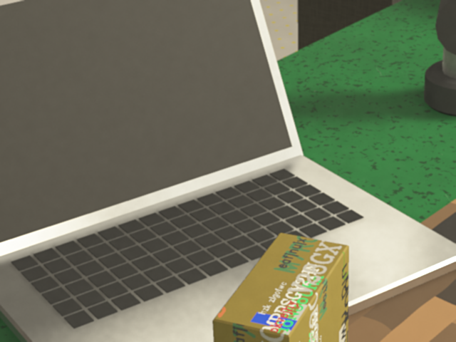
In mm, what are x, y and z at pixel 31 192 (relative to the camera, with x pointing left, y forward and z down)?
(158, 881, 17)

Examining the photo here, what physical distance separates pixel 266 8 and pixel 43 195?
2.738m

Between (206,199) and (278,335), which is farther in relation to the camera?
(206,199)

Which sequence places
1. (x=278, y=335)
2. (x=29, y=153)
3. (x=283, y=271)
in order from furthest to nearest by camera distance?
(x=29, y=153), (x=283, y=271), (x=278, y=335)

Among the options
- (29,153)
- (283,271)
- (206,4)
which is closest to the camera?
(283,271)

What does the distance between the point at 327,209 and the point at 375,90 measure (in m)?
0.293

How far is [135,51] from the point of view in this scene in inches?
36.77

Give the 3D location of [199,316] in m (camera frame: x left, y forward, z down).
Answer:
(0.021, 0.779, 0.104)

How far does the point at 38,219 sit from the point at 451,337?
0.339 meters

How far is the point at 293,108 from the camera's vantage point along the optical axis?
1.135 metres

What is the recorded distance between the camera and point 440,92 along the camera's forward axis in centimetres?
109.6

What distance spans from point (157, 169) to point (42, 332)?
0.700 ft

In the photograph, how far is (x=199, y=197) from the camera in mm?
941

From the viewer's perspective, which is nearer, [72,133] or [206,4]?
[72,133]

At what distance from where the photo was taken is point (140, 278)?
0.825 meters

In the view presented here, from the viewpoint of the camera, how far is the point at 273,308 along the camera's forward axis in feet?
1.640

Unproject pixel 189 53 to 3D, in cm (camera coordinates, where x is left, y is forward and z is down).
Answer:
(3.3, 95.9, -10.3)

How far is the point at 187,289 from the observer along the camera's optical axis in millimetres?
811

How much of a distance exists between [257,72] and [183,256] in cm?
21.5

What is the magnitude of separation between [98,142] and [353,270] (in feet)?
0.790

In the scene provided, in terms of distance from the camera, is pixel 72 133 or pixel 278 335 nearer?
pixel 278 335

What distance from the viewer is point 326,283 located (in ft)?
1.711

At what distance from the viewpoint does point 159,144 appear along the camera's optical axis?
3.078ft
